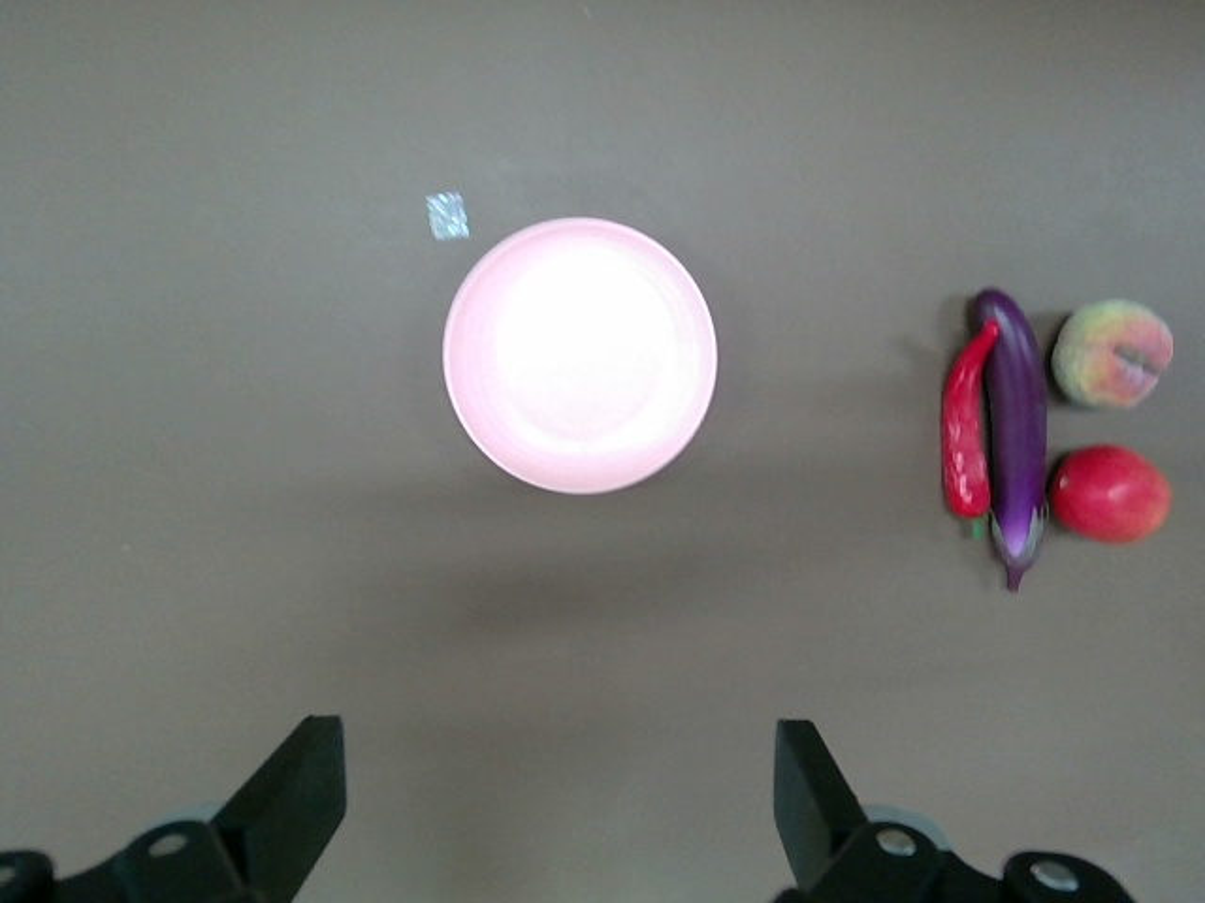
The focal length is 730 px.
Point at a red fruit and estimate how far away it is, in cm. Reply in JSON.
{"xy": [1111, 497], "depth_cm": 55.7}
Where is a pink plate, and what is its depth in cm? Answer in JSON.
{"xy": [578, 337], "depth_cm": 54.7}
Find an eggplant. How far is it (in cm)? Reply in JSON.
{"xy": [1013, 367], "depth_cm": 55.6}
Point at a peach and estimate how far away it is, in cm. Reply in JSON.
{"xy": [1111, 358], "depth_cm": 52.7}
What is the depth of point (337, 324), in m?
0.54
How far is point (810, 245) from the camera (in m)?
0.56
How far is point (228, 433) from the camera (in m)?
0.54
